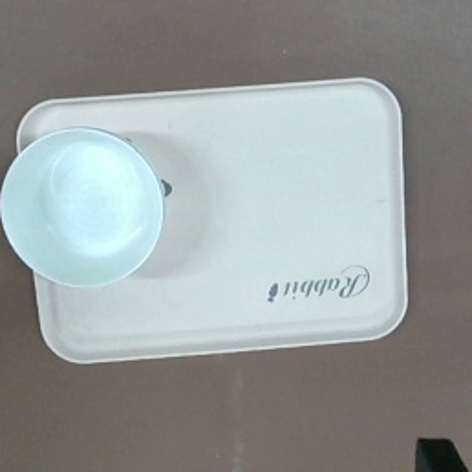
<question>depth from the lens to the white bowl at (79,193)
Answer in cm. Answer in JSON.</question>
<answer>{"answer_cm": 55.8}</answer>
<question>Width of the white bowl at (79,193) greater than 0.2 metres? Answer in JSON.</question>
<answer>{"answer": false}</answer>
